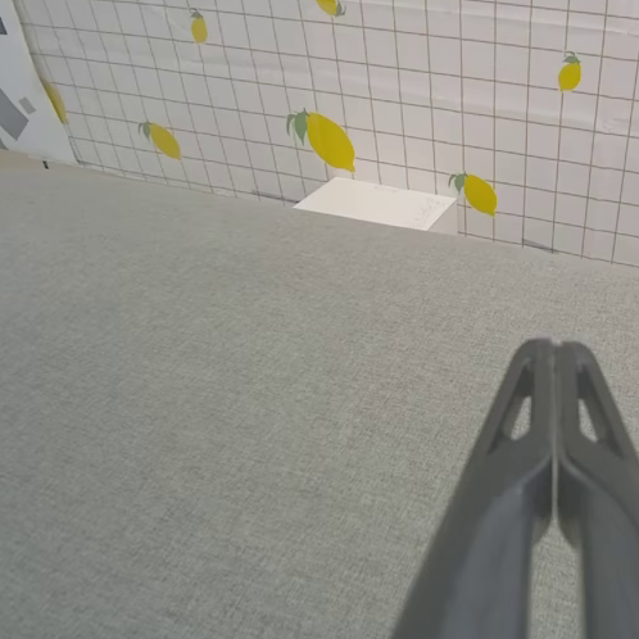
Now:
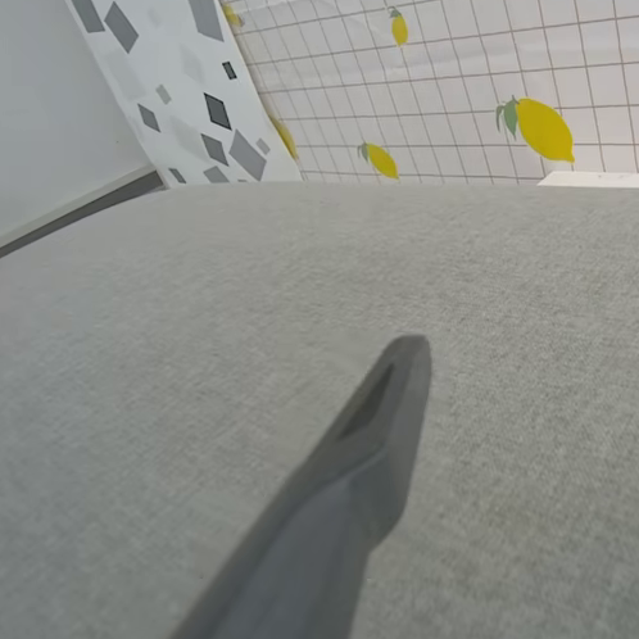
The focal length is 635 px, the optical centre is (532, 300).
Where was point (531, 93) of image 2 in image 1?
[321, 109]
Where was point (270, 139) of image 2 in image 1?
[36, 99]
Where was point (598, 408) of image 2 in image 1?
[366, 344]
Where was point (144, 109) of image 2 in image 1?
out of view
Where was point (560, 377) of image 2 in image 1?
[348, 331]
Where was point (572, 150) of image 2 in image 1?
[354, 163]
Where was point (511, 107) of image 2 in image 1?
[301, 117]
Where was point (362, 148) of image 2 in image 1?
[144, 125]
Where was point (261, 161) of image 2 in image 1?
[21, 119]
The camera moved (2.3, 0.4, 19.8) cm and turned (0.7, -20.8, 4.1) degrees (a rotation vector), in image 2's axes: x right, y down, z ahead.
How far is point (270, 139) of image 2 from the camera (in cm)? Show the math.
In image 1: (36, 99)
Lens distortion: too large to triangulate
Depth by eye ≈ 116.5 cm
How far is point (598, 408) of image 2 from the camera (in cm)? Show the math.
In image 1: (366, 344)
Lens distortion: small
Corrected for the turn = (366, 344) rotated by (-0.7, 20.8, -4.1) degrees = (604, 354)
Shift in y = 354 - 408 = -54 px
Pixels from centre = 354 - 300 = 54 px
Depth = (focal length · move down - pixels from centre · move ahead) / shift = (635 · 0.4 - 54 · 19.8) / (-54) = (254 - 1069.2) / (-54) = -815.2 / (-54) = 15.1 cm
